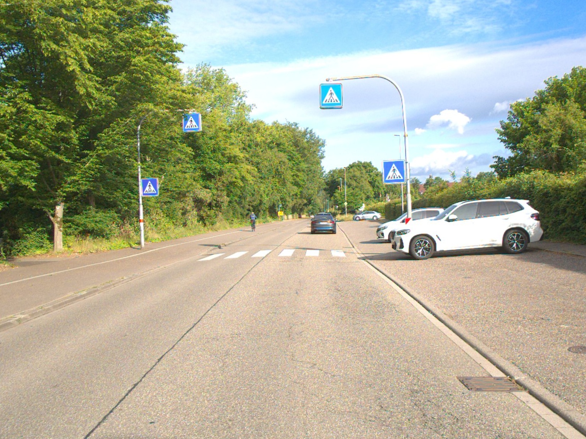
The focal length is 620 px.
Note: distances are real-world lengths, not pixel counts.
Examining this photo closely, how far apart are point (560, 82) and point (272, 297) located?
37656 millimetres

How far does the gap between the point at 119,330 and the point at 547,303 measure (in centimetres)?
670

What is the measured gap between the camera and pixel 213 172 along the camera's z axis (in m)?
55.4

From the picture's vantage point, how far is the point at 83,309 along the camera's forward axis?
12230 mm

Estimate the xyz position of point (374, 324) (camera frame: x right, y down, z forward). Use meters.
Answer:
(1.17, 1.44, 8.97)

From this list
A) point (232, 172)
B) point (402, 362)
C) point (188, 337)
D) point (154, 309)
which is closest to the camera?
point (402, 362)

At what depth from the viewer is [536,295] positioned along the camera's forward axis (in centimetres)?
1096

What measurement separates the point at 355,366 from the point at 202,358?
171 cm

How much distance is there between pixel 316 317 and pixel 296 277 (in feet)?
19.6

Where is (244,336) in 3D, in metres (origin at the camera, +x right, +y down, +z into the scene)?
(-0.64, 1.47, 8.24)

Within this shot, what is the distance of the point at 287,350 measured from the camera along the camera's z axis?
7250mm

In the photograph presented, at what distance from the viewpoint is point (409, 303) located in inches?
432

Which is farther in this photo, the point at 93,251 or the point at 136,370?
the point at 93,251

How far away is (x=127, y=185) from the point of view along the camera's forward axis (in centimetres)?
3450

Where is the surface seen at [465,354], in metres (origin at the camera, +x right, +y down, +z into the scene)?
(1.95, 1.45, 7.01)

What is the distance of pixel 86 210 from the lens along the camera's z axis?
29280mm

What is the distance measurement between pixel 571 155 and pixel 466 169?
12.0 metres

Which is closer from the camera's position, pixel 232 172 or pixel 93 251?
pixel 93 251

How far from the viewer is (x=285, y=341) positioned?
7.90 m

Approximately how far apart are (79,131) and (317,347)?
2067 cm

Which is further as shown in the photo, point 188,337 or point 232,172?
point 232,172

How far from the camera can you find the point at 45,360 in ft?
24.6

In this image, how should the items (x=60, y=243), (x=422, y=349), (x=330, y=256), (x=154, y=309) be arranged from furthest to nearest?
(x=60, y=243) → (x=330, y=256) → (x=154, y=309) → (x=422, y=349)
